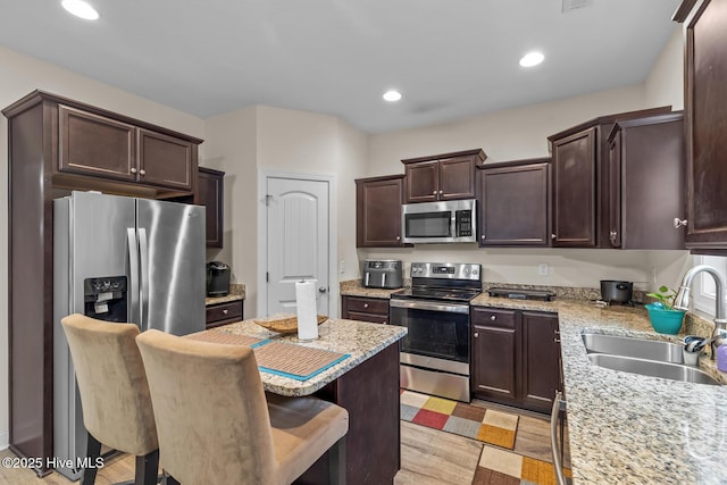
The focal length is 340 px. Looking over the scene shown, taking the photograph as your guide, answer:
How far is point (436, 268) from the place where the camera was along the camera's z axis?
3795 mm

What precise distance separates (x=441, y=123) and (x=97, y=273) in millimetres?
3492

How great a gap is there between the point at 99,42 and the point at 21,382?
234 cm

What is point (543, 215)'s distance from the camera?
121 inches

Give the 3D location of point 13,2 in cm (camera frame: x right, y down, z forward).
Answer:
(-201, -138, 195)

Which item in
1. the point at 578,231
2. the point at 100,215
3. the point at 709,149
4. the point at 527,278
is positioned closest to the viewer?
the point at 709,149

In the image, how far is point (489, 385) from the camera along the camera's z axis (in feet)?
9.72

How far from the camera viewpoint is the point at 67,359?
2.01 metres

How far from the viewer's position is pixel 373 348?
59.7 inches

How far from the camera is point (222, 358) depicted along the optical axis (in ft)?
3.08

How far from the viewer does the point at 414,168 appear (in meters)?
3.68

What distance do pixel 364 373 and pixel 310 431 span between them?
41 centimetres

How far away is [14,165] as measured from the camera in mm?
2297

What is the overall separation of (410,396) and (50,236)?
297 cm

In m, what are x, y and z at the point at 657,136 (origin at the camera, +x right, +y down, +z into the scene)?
(1.55, -0.56, 1.79)

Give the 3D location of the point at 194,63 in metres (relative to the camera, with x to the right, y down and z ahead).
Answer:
(-1.30, -1.38, 2.62)

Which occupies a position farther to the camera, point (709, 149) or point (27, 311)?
point (27, 311)

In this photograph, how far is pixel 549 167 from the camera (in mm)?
3037

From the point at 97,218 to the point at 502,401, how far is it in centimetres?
333

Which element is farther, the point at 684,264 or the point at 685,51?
the point at 684,264

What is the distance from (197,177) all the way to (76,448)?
1.98 metres

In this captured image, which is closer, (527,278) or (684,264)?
(684,264)

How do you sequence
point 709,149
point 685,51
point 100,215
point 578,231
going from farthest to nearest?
point 578,231 > point 100,215 > point 685,51 > point 709,149
